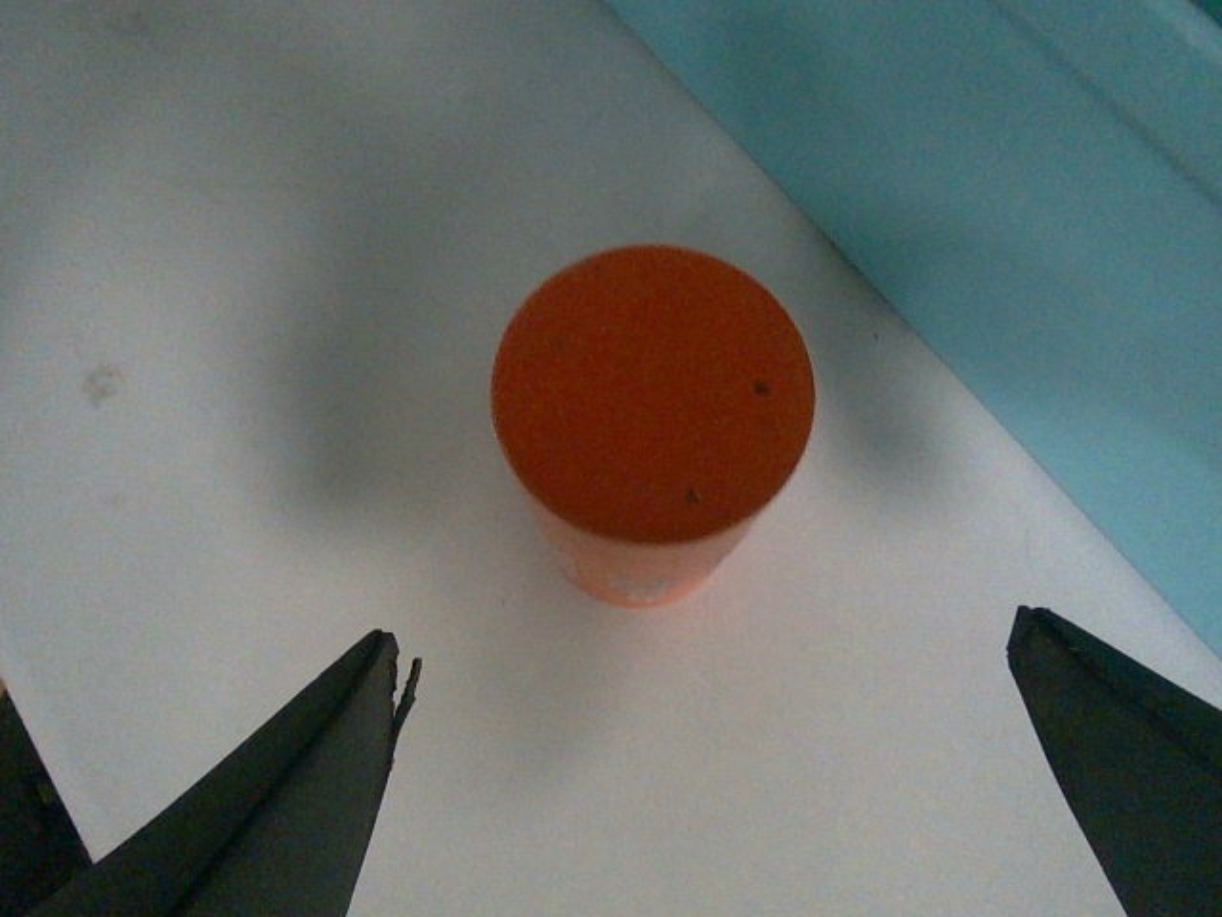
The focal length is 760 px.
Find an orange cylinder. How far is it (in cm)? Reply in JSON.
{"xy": [655, 381], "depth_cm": 10.4}
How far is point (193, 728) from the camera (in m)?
0.17
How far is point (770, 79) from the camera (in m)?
0.18
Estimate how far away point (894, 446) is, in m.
0.20
